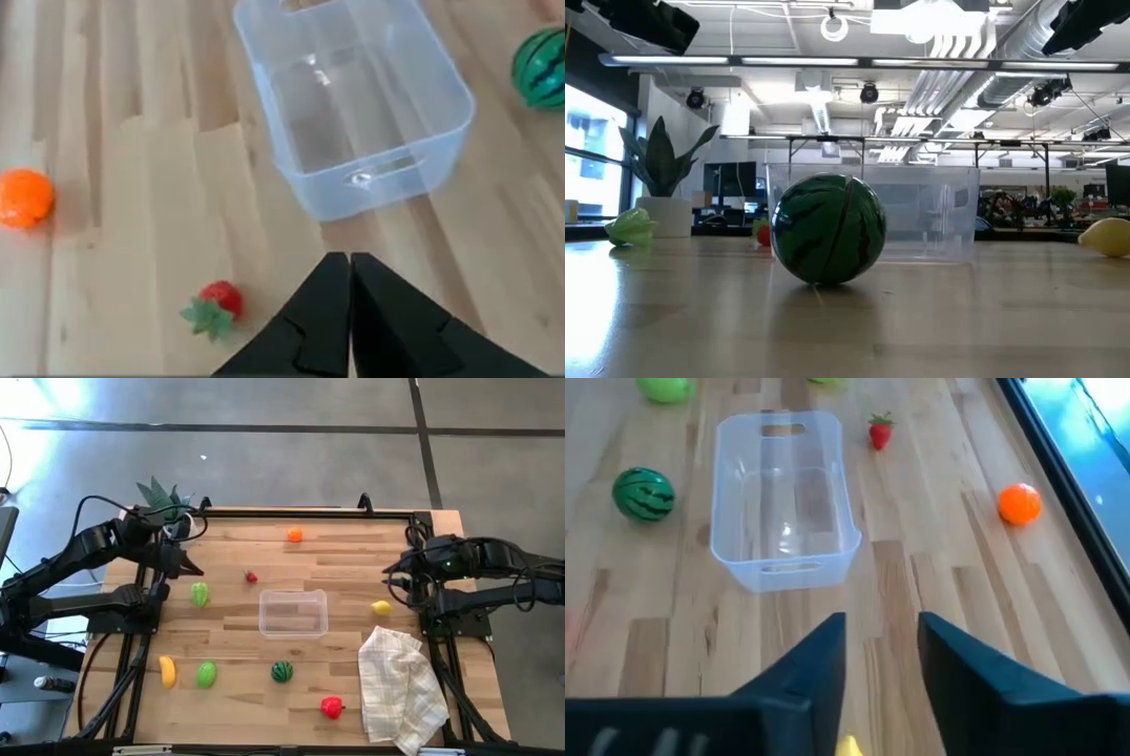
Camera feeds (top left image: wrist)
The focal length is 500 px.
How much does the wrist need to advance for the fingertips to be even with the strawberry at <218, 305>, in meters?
Approximately 0.195 m.
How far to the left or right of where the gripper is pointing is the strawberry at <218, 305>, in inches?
About 2.9 in to the left.
